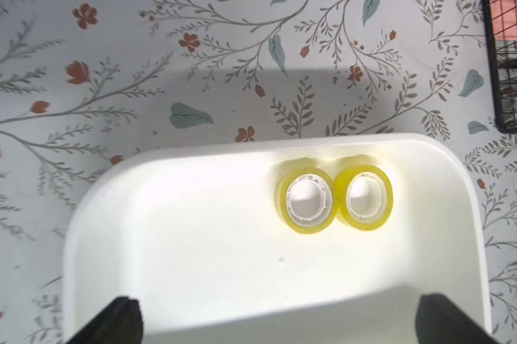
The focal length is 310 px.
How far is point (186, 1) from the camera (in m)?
0.243
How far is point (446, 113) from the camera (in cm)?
28.5
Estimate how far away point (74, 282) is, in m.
0.152
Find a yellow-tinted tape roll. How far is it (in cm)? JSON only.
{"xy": [357, 221], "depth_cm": 23.5}
